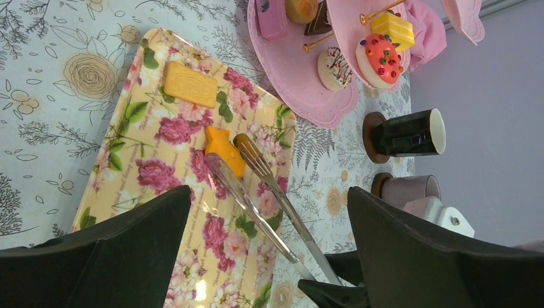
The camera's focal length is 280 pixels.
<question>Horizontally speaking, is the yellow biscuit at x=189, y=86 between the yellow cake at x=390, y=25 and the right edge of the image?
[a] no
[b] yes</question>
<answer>a</answer>
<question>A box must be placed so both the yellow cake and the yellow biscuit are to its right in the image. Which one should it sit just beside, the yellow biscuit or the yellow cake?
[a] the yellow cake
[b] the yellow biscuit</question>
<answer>b</answer>
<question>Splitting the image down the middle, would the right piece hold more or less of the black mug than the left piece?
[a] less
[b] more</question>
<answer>b</answer>
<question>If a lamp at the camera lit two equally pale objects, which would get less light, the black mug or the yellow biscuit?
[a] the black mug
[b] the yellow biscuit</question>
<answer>a</answer>
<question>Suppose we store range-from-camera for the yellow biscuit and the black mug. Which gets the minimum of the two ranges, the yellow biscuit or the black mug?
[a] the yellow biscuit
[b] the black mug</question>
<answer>a</answer>
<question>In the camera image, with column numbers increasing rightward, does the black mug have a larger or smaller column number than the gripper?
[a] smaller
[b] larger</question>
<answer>b</answer>
